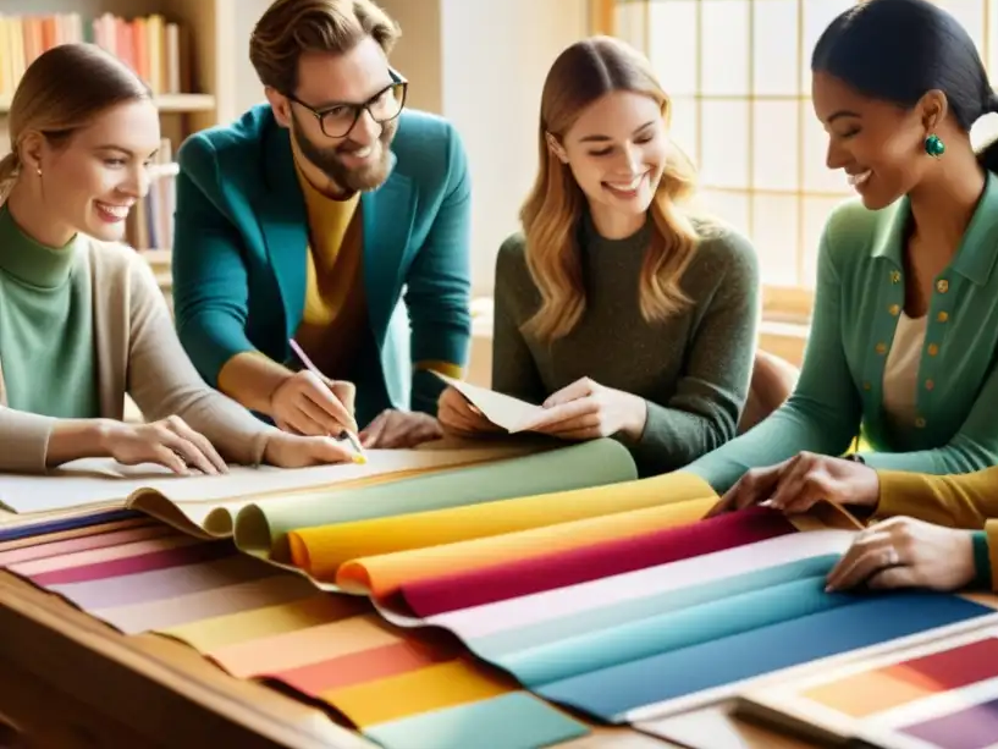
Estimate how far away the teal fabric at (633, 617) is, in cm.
142.0
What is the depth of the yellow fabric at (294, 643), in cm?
138.3
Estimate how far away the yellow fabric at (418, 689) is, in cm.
126.9
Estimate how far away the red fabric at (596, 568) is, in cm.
155.0
